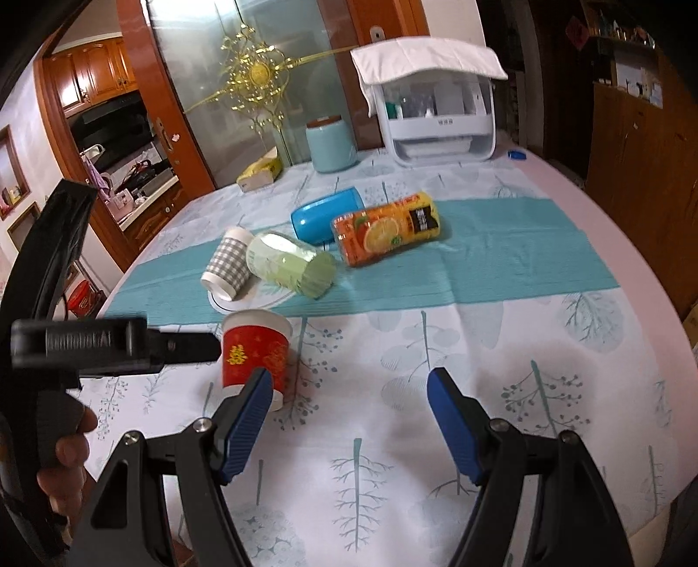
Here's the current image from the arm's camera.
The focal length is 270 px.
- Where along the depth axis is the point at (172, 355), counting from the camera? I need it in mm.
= 111
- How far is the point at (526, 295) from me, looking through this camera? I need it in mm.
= 244
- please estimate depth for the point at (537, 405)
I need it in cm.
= 16.8
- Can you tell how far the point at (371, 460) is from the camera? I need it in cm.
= 17.7
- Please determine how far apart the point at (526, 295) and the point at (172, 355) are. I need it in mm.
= 311
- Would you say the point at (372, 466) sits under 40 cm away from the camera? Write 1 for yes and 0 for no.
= 1
